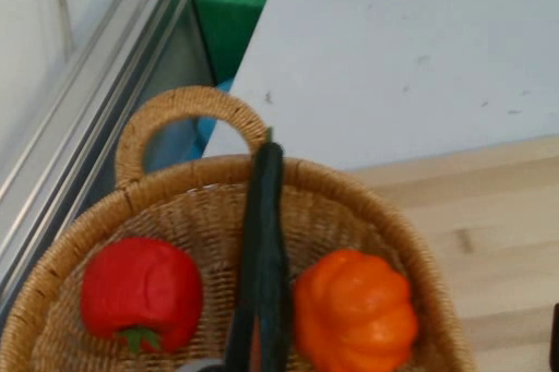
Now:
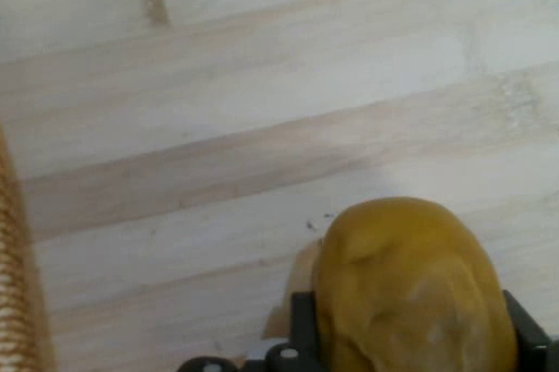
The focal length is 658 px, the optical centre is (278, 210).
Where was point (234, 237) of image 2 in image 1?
[529, 365]
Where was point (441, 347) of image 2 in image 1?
out of view
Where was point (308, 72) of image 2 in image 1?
out of view
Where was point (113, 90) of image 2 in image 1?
[451, 283]
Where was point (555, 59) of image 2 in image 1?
out of view
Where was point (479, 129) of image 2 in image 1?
out of view
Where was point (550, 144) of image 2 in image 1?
out of view
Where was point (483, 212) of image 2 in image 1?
out of view
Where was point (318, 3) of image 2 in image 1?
out of view
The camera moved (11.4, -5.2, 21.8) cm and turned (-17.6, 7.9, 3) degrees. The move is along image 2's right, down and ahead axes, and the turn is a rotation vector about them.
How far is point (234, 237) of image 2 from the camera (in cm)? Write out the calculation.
Same point in image 1: (529, 365)
Lens distortion: small
Corrected for the turn = (529, 365) rotated by (17.6, -7.9, -3) degrees = (427, 148)
Disparity in x = 427 − 234 = 193 px
Pixels from centre = 427 − 278 = 149 px
Depth = (focal length × move right − pixels from centre × move ahead) ÷ disparity = (658 × 11.4 − 149 × 21.8) ÷ 193 = (7501.2 − 3248.2) ÷ 193 = 4253 ÷ 193 = 22.0 cm
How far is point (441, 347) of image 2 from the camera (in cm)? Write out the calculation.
Same point in image 1: out of view, so can't triangulate
Estimated depth ≈ 14.6 cm
